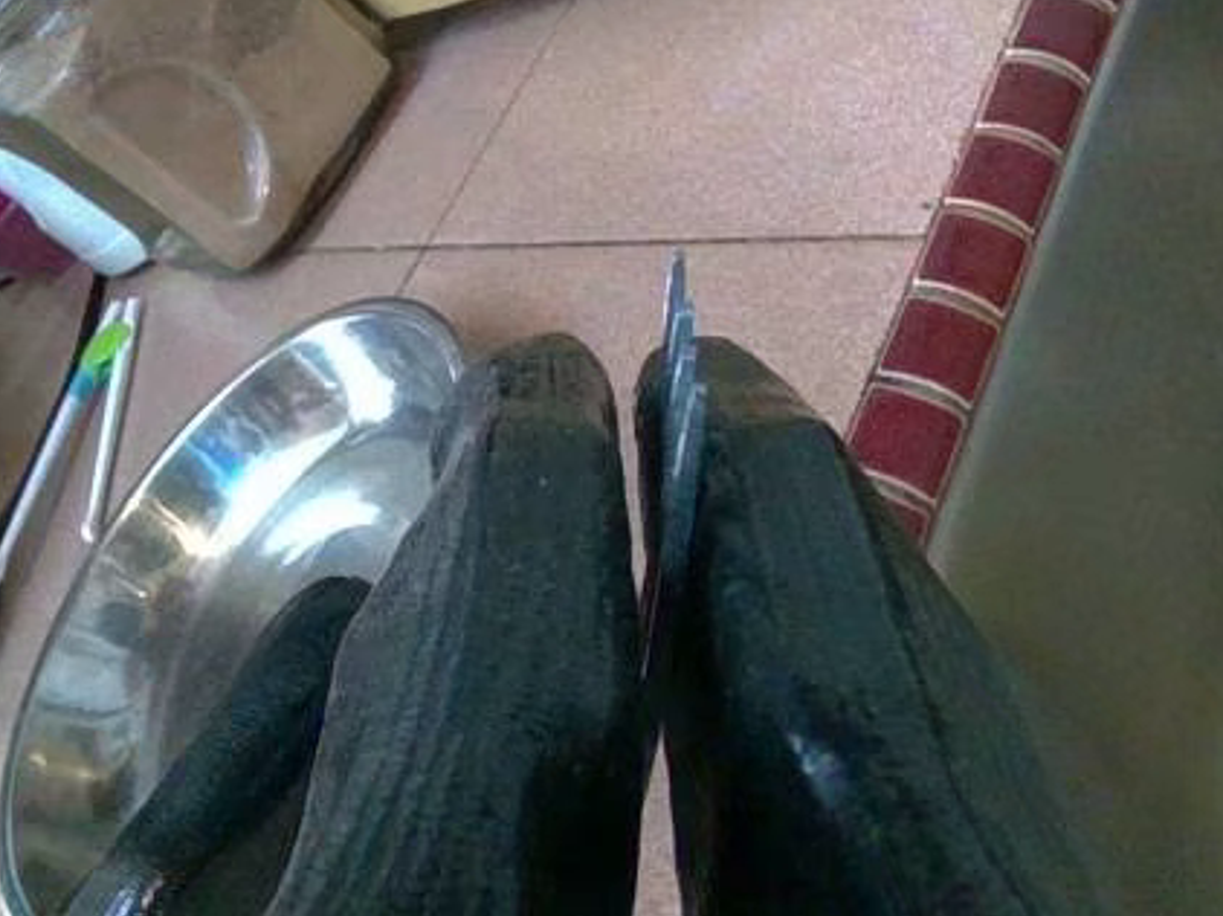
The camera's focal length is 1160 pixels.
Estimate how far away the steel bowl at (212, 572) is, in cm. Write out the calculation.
Real size ≈ 15.9 cm
Endpoints: (3, 791), (448, 326)
Size in the image = √((448 - 3)² + (791 - 326)²) = 644 px
Depth = focal length × real size / size in the image = 1160 × 15.9 / 644 = 28.6 cm
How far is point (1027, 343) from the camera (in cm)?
21.2
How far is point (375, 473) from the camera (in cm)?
29.7
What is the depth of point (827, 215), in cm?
24.6
